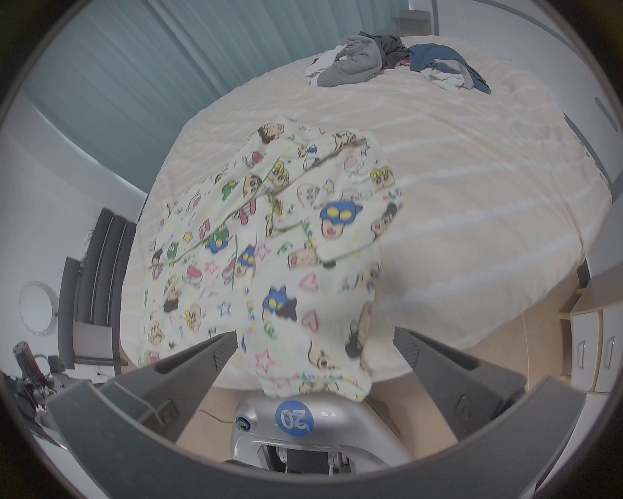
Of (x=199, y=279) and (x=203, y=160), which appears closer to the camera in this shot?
(x=199, y=279)

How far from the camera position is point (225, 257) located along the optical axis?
0.830 ft

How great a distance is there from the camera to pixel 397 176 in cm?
21.6

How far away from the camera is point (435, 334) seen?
0.148 metres

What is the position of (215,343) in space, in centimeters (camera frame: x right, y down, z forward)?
(-4.6, 4.6, 6.8)

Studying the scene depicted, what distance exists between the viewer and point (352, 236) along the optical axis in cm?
18.9

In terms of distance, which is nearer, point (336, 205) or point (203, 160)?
point (336, 205)

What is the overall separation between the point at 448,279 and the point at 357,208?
133mm

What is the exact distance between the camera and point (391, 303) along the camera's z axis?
0.170m

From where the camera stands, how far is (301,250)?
20.9 centimetres

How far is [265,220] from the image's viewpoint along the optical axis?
0.839 feet

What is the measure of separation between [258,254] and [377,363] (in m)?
0.207

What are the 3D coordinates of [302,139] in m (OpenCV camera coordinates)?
(-0.016, -0.198, 0.269)

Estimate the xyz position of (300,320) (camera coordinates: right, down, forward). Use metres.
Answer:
(-0.012, 0.076, 0.172)

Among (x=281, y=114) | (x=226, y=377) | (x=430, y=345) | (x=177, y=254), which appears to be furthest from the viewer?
(x=281, y=114)

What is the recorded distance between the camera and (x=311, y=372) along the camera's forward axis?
175 mm

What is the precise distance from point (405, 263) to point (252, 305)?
0.636 feet

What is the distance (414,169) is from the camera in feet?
0.693

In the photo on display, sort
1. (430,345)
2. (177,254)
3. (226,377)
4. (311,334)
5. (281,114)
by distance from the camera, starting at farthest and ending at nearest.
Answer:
1. (281,114)
2. (177,254)
3. (226,377)
4. (311,334)
5. (430,345)

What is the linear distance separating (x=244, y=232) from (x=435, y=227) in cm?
27.2

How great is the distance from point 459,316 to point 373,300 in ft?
0.349

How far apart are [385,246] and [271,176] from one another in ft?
0.691

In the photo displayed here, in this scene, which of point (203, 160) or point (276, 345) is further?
point (203, 160)
